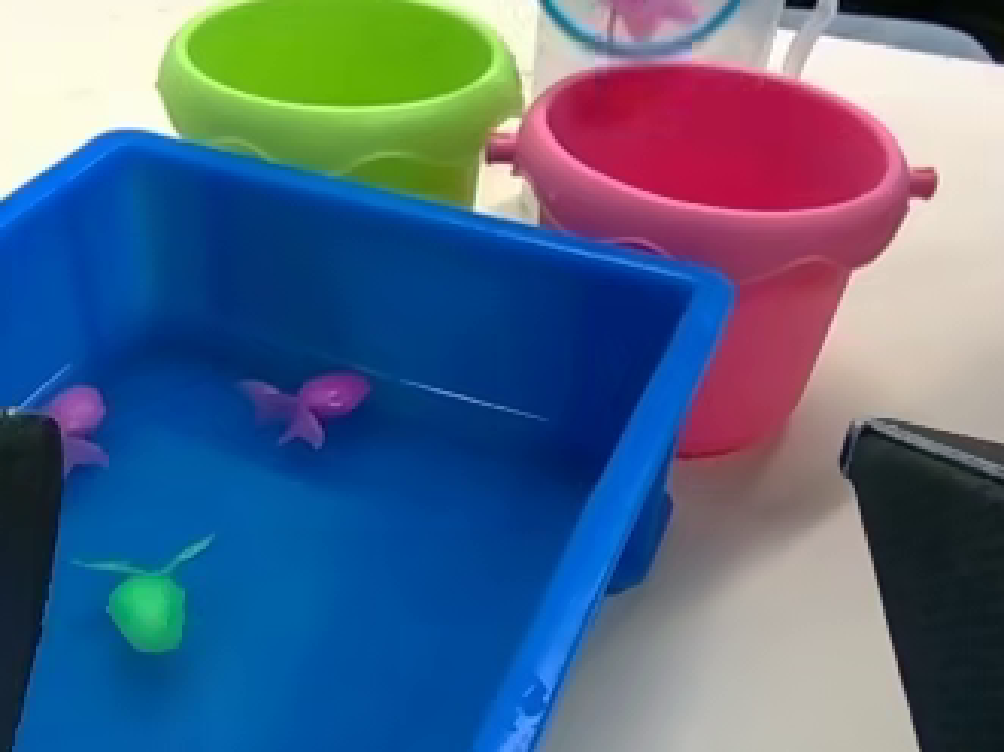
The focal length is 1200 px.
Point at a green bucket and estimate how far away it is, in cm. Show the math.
Position in the image: (283, 68)
Endpoints: (174, 37), (504, 119)
Size in pixels = sqrt((504 - 174)^2 + (119 - 37)^2) = 340 px
Physical size ≈ 10.9 cm
Distance from the camera = focal length * physical size / size in pixels = 1200 * 10.9 / 340 = 38.5 cm
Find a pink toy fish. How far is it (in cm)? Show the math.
Position in the image: (329, 395)
Endpoints: (255, 416), (355, 408)
Size in pixels = sqrt((355 - 255)^2 + (416 - 408)^2) = 100 px
Physical size ≈ 3.1 cm
Distance from the camera = focal length * physical size / size in pixels = 1200 * 3.1 / 100 = 37.2 cm
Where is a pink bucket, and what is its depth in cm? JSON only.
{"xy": [747, 174], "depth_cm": 39.3}
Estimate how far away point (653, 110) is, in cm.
38.8
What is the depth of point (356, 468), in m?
0.34
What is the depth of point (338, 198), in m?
0.34
